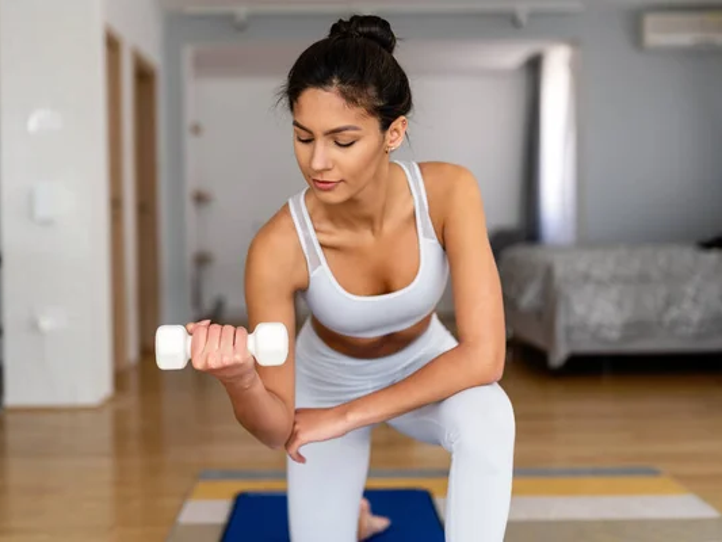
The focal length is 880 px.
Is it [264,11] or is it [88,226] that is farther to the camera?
[264,11]

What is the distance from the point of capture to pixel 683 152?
6.60 metres

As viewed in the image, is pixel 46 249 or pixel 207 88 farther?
pixel 207 88

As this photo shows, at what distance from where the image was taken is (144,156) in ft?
19.6

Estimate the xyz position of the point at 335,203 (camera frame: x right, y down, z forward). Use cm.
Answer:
(-4, -12, 153)

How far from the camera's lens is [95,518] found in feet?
7.60

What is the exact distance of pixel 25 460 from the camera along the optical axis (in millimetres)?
2968

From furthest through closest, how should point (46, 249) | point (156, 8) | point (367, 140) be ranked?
point (156, 8) > point (46, 249) > point (367, 140)

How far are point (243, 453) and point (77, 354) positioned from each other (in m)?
1.22

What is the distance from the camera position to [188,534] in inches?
85.3

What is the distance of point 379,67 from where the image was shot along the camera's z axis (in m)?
1.36

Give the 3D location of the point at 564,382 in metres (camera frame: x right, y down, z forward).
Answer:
(1.03, 0.57, 4.48)

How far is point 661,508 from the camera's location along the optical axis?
7.66ft

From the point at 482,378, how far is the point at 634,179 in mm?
5484

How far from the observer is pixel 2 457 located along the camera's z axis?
300cm

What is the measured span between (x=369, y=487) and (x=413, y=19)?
447 cm

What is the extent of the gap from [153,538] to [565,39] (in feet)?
17.3

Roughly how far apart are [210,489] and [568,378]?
2.55 meters

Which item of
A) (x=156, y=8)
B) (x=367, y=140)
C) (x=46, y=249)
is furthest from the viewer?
(x=156, y=8)

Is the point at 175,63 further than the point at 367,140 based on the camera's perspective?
Yes

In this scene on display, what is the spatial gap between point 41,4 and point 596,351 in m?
3.10

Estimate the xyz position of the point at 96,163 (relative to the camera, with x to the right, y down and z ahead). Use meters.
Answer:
(-1.19, -0.49, 3.98)

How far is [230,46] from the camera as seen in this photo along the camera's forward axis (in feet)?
21.1
